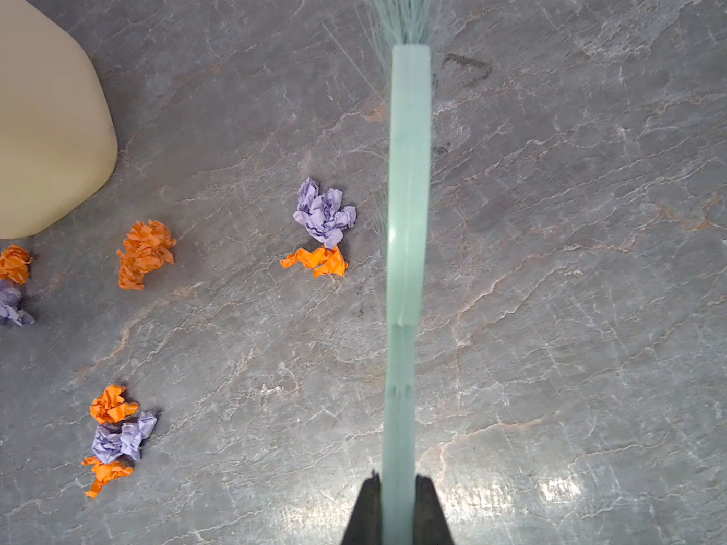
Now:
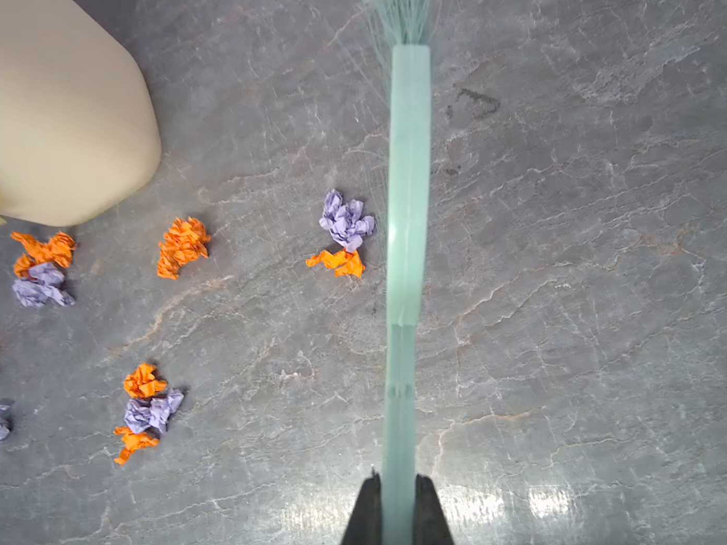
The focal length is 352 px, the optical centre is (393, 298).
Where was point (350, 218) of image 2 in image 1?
[328, 210]
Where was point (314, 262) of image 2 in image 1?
[290, 262]
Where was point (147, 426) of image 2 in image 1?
[119, 454]
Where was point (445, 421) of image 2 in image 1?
[446, 433]
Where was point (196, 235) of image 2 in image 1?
[158, 239]
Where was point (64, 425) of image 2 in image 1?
[32, 456]
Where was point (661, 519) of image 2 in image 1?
[698, 534]
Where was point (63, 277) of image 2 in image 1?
[20, 294]
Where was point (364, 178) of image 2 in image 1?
[342, 164]
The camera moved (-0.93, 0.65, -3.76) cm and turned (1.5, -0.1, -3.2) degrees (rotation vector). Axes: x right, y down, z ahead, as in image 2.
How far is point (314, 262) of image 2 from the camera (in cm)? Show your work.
Match in image 1: (290, 262)
Lens distortion: small
With the camera's turn undone = (290, 262) rotated by (-1.5, 0.1, 3.2) degrees = (293, 266)
Parallax in x = 293 - 314 = -21 px
Pixels from centre = 293 - 393 = -100 px
Depth = (focal length · move right - pixels from centre · move ahead) / parallax = (352 · (-0.93) - (-100) · (-3.76)) / (-21) = (-327.36 - 376) / (-21) = -703.36 / (-21) = 33.5 cm
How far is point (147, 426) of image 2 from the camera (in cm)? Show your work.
Match in image 1: (119, 454)
Lens distortion: small, but non-square pixels can throw off triangulation
Estimated depth ≈ 36.7 cm
